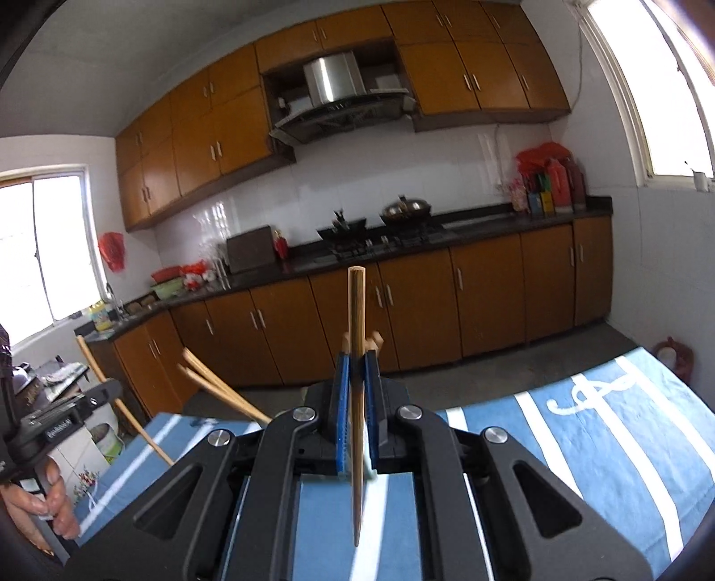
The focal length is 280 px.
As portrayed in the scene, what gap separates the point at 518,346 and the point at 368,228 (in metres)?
1.29

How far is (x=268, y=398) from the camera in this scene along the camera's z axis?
1665 mm

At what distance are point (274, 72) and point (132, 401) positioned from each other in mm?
2351

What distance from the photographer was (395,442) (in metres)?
0.07

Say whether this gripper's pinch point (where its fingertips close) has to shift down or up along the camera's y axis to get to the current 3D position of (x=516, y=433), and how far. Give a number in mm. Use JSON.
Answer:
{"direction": "down", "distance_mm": 188}

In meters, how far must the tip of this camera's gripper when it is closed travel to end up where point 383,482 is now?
0.31

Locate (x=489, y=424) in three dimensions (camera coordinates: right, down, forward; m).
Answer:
(0.216, 0.220, 0.378)

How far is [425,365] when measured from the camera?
155.4cm

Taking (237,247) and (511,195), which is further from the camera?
(237,247)

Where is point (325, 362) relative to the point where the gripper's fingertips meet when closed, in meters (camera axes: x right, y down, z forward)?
(-0.191, 0.399, 1.491)

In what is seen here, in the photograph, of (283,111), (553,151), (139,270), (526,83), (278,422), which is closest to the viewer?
(278,422)

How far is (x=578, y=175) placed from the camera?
127.1cm

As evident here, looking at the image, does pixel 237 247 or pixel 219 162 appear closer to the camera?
pixel 219 162

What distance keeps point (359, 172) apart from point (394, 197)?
30.4cm

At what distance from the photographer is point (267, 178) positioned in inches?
75.03

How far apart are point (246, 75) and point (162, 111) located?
0.81 metres

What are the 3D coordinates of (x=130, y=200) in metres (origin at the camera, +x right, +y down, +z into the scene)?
(-1.964, -0.777, 1.684)

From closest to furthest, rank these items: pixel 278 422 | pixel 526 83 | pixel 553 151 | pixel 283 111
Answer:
pixel 278 422 → pixel 526 83 → pixel 553 151 → pixel 283 111

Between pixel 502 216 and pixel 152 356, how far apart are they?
101.88 inches

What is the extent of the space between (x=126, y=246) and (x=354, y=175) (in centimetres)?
206.8

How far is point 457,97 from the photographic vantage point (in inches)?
49.76

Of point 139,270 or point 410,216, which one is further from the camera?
point 139,270

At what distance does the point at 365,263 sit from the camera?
141.0cm

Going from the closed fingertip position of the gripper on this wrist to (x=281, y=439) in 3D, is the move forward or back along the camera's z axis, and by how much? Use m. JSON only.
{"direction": "back", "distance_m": 0.063}

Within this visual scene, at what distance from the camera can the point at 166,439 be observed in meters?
0.46

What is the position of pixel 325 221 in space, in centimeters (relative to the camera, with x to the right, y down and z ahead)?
(-23.4, -49.4, 194.4)

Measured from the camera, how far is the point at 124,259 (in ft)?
5.63
